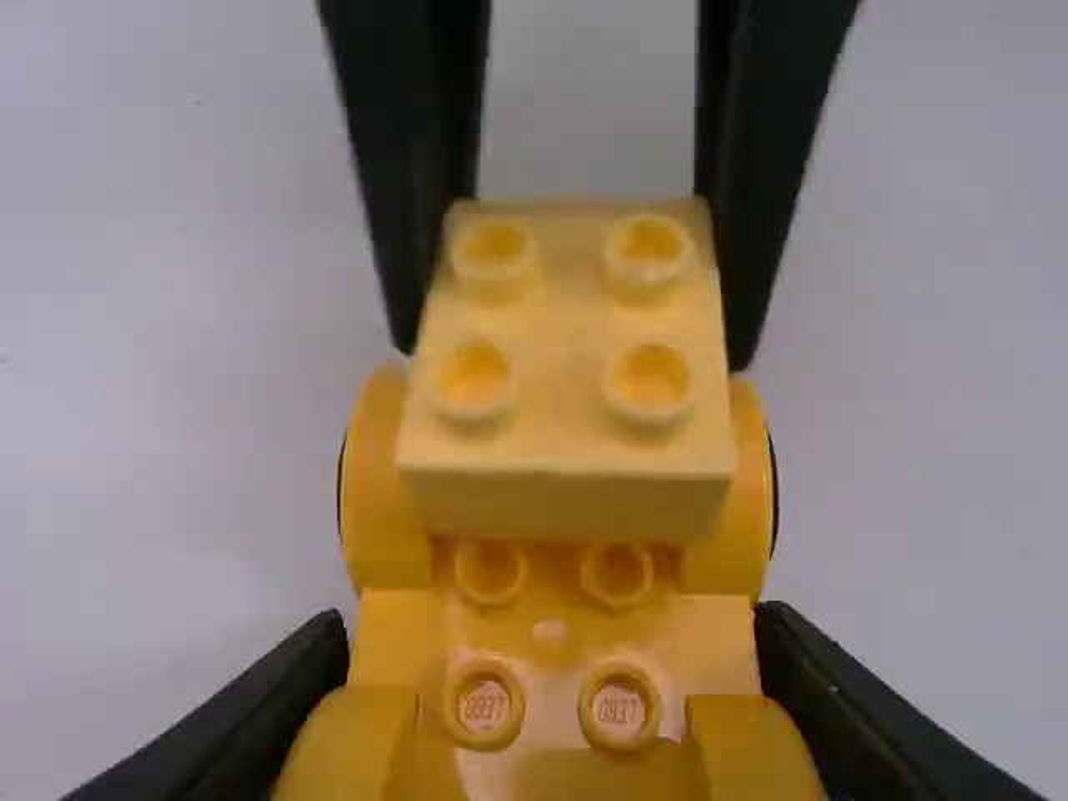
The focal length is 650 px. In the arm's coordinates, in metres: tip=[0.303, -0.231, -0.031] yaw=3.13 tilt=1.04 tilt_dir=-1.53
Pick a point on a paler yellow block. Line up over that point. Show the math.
Paler yellow block: at (566, 357)
Spot straight below the gripper: (551, 643)
Offset right in the image ≈ 0.005 m
Offset up in the image ≈ 0.019 m
Image right, in the arm's axes = (cos(yaw), sin(yaw)) = (cos(3.13), sin(3.13)) = (-1.000, 0.012)
Image up, in the arm's axes = (-sin(yaw), cos(yaw)) = (-0.012, -1.000)
Move = offset right × image right + offset up × image up = 0.005 × (-1.000, 0.012) + 0.019 × (-0.012, -1.000) = (-0.005, -0.019) m
Goal = tip + move = (0.303, -0.231) + (-0.005, -0.019) = (0.298, -0.250) m
Length of the move = √((-0.005)² + (-0.019)²) = 0.01965 m
Lined up to begin with (within 0.02 m)? 0.01965 < 0.02, so yes
